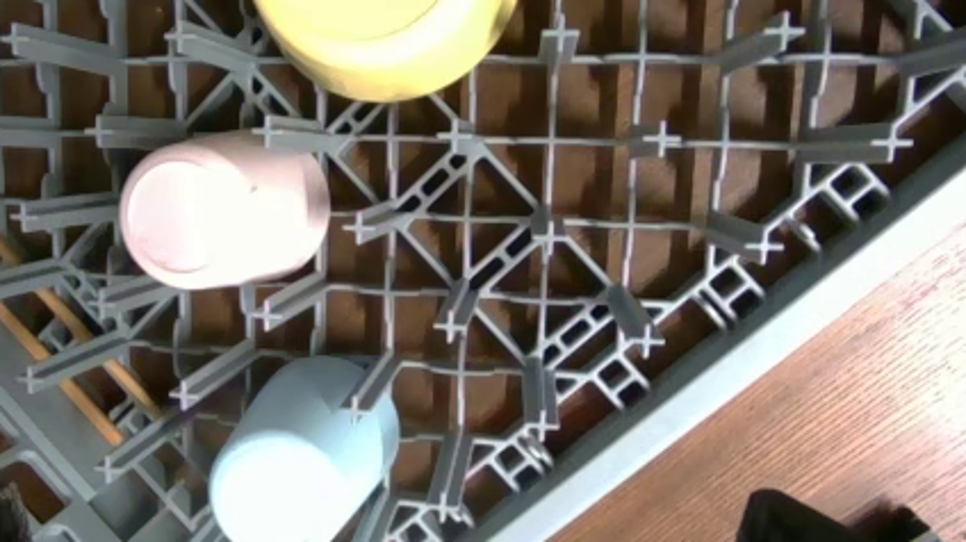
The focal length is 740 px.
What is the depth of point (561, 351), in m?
0.361
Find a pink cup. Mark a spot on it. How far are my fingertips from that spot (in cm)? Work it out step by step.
Where the fingertips would meet: at (377, 524), depth ~ 9.5 cm
Pink cup: at (226, 199), depth ~ 28.8 cm
Ahead = object depth - fingertip depth = 28.8 - 9.5 = 19.3 cm
Right of the fingertips ~ -5.9 cm
Down from the fingertips ~ -5.6 cm
Distance = sqrt(ahead**2 + right**2 + down**2) = sqrt(19.3**2 + (-5.9)**2 + (-5.6)**2) = 20.9 cm
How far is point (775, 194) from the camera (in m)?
0.343
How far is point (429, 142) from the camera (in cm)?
36.5
